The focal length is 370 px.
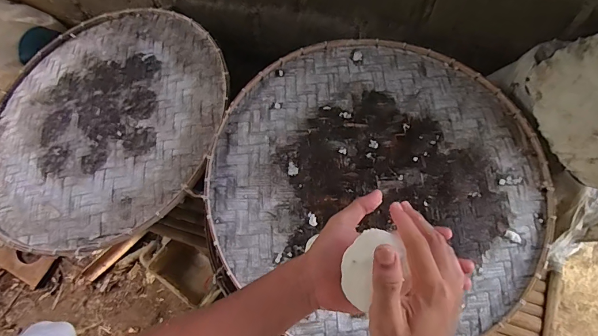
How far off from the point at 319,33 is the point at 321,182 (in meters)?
0.524

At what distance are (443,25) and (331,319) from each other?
0.783 meters

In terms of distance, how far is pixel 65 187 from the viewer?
846 mm

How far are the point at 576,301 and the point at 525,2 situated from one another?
1050 mm

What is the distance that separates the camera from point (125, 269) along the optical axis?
1404 mm

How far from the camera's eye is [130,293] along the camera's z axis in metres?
1.370

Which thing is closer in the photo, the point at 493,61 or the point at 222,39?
the point at 493,61

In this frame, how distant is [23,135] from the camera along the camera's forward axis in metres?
0.943

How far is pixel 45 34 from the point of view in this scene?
113.3cm

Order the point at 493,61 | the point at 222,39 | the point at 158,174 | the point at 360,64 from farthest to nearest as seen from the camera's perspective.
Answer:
the point at 222,39, the point at 493,61, the point at 360,64, the point at 158,174

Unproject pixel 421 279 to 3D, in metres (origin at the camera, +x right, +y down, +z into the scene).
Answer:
(0.103, 0.094, 0.308)

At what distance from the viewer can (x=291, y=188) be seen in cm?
79.4

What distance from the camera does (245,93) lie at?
0.864m

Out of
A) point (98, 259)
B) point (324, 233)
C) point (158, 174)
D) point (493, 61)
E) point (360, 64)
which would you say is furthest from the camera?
point (98, 259)

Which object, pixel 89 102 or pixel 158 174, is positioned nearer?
pixel 158 174

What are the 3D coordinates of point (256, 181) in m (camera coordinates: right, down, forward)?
(-0.093, 0.030, 0.794)

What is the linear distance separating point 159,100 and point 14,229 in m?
0.460

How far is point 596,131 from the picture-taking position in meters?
0.733

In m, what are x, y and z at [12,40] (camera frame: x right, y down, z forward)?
(-0.886, -0.392, 1.121)

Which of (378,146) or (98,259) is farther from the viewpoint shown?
(98,259)

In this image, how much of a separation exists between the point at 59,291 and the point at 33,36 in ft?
3.059

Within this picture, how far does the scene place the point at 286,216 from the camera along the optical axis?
0.774 metres

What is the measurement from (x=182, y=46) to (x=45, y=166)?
0.457m
